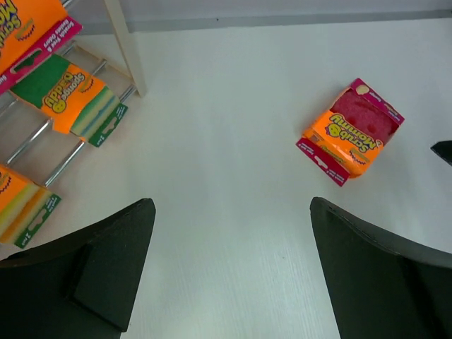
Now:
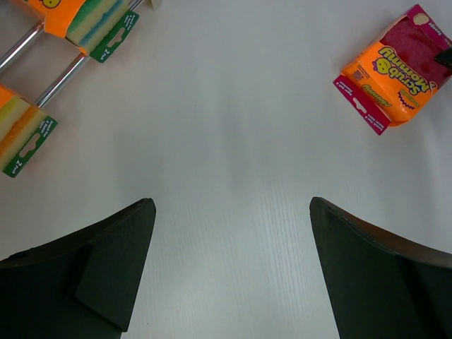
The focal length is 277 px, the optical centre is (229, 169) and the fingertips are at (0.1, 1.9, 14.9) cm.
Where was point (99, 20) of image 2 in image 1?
[96, 116]
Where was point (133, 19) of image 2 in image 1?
[123, 110]
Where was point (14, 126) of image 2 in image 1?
[26, 206]
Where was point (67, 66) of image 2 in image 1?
[69, 151]
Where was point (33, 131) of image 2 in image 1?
[40, 207]
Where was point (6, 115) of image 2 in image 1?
[20, 199]
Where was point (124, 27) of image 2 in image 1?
[116, 117]
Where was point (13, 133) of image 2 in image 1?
[25, 212]
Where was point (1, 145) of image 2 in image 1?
[15, 221]
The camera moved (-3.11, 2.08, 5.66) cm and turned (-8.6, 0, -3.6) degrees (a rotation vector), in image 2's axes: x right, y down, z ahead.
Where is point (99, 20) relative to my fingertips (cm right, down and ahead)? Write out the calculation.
Match in image 1: (96, 116)
Lens distortion: small
Corrected for the turn = (96, 116) rotated by (8.6, 0, 3.6) degrees = (95, 63)
Shift in y = 63 - 20 = 43 px
Pixels from centre = 63 - 169 = -106 px
Depth = (focal length * move down - pixels from centre * move ahead) / shift = (277 * 2.08 - (-106) * 5.66) / 43 = (576.16 - (-599.96)) / 43 = 1176.12 / 43 = 27.4 cm
Right of the camera ~ -13.0 cm
Down from the camera ~ -15.0 cm
Offset = (right, down, depth) - fingertips = (-13.0, -15.0, 27.4) - (0.1, 1.9, 14.9) = (-13.1, -16.9, 12.5) cm
Would closing now pinch that exact spot? no
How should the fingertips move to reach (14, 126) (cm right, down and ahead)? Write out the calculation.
Match in image 1: (26, 206)
Lens distortion: small
Corrected for the turn = (26, 206) rotated by (8.6, 0, 3.6) degrees = (26, 152)
Shift in y = 152 - 126 = 26 px
Pixels from centre = 152 - 169 = -17 px
Depth = (focal length * move down - pixels from centre * move ahead) / shift = (277 * 2.08 - (-17) * 5.66) / 26 = (576.16 - (-96.22)) / 26 = 672.38 / 26 = 25.9 cm
Right of the camera ~ -20.5 cm
Down from the camera ~ -4.1 cm
Offset = (right, down, depth) - fingertips = (-20.5, -4.1, 25.9) - (0.1, 1.9, 14.9) = (-20.6, -6.0, 11.0) cm
Would closing now pinch that exact spot? no
